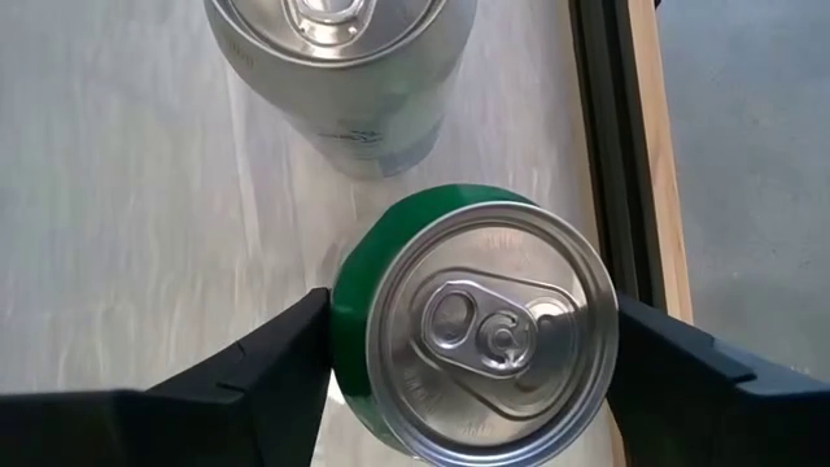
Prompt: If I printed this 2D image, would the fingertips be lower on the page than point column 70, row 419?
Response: No

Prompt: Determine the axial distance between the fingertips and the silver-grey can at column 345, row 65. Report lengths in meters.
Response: 0.005 meters

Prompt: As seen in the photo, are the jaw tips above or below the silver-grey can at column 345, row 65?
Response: Below

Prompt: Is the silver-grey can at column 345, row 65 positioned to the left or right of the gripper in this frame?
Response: Left

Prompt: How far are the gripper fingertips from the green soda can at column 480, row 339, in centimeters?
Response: 3.0 centimeters

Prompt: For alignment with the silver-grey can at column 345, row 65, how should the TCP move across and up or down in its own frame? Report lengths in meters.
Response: 0.027 meters to the left; 0.058 meters up

